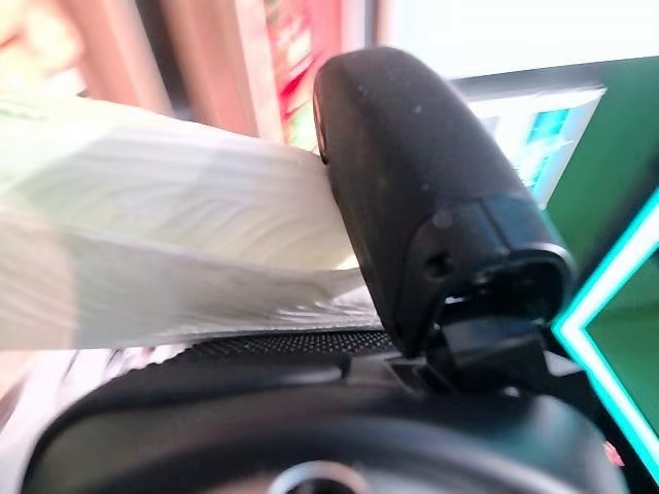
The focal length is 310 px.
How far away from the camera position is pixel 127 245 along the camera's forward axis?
102 millimetres

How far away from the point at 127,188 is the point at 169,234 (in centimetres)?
2.0

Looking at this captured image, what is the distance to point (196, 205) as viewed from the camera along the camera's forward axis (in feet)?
0.34

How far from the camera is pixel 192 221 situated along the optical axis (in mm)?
103

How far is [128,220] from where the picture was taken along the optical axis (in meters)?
0.10

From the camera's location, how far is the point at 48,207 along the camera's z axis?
0.328ft

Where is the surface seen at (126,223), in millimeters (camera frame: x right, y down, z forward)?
(-65, -5, 102)

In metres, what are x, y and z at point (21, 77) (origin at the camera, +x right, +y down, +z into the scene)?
(-0.367, -0.194, 0.369)

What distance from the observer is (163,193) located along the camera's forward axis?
10.2 cm

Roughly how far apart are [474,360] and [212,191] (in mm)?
87

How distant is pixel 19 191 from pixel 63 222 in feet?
0.05

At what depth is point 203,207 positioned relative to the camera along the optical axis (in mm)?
103

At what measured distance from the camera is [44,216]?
0.328ft

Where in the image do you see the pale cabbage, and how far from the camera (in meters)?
(154, 247), 0.102 meters
